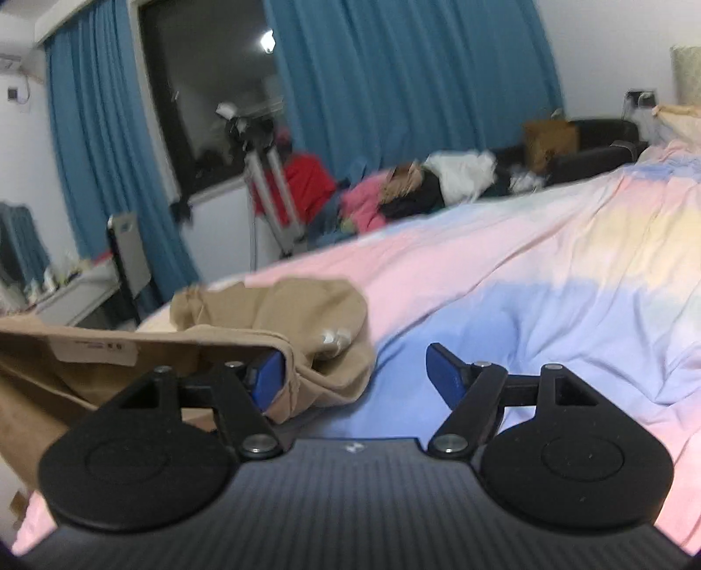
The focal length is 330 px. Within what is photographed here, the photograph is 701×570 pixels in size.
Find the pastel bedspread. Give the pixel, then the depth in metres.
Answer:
(504, 272), 0.405 metres

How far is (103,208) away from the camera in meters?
1.46

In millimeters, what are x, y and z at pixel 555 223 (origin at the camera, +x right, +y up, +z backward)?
(346, 88, -484)

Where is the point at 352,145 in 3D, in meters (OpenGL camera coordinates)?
(-0.015, 0.636, -1.522)

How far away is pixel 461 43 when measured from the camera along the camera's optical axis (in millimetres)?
1346

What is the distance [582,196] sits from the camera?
1.859 feet

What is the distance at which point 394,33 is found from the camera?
1327mm

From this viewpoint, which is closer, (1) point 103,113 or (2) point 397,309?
(2) point 397,309

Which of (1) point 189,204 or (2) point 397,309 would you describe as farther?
(1) point 189,204

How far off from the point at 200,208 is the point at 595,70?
2322mm

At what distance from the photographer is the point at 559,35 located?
1217 millimetres

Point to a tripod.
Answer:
(272, 193)

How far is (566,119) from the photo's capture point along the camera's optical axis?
4.948ft

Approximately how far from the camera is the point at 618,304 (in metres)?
0.27

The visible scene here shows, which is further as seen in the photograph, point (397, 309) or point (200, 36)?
point (200, 36)

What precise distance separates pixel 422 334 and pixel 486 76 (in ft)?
5.58

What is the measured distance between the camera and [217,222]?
1.65m

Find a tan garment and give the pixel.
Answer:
(281, 325)

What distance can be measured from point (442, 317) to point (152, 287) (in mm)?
1588

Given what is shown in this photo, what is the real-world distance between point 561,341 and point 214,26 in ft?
7.09
